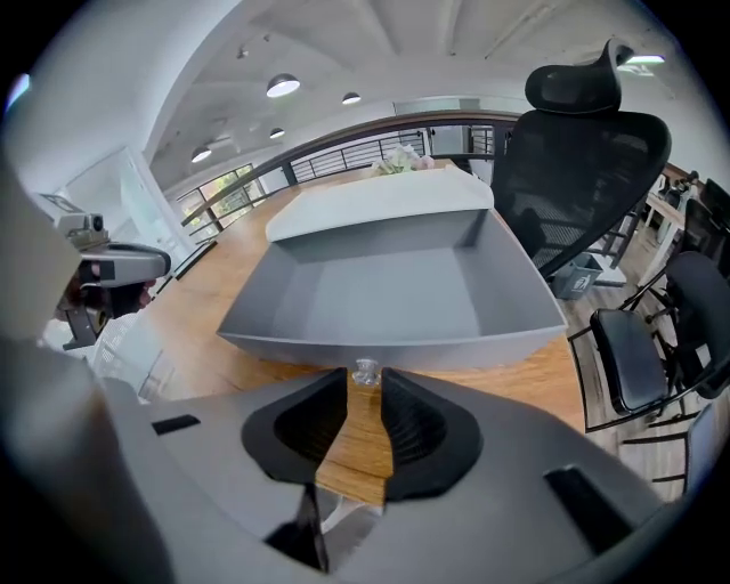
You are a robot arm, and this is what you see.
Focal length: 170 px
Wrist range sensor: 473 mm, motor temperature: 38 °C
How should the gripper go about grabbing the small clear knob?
Line the jaws up on either side of it and close gently so it doesn't slip out.
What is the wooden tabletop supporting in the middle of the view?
A grey open drawer-like box with a white top is sitting on the wooden tabletop.
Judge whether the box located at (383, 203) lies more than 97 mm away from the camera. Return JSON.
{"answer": true}
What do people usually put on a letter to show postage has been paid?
A stamp
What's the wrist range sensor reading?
473 mm
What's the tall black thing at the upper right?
It's a black mesh office chair with a headrest.
